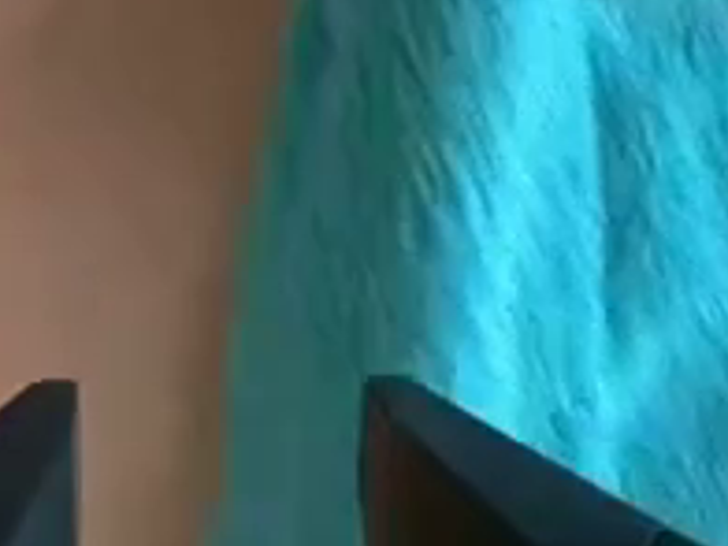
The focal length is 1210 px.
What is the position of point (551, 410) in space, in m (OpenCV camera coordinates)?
(0.024, 0.018, 0.171)

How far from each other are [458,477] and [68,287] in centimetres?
8.5

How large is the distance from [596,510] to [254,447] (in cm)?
8.4

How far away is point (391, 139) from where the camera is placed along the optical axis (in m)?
0.162

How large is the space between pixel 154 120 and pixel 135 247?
19 mm

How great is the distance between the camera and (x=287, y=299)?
6.46 inches

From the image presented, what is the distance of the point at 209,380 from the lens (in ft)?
0.535

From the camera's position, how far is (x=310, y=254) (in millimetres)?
164

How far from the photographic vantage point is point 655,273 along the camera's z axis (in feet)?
0.626

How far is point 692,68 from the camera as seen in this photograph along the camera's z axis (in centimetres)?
20.2

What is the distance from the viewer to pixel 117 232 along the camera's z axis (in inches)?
6.37

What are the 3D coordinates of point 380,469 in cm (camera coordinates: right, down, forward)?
(0.1, 1.6, 10.2)

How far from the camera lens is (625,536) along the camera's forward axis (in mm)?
79

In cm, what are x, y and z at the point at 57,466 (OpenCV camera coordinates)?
(-2.1, 1.4, 8.3)

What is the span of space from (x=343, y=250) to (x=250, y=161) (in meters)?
0.022

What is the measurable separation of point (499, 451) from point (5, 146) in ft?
0.303

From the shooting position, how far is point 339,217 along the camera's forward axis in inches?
6.42
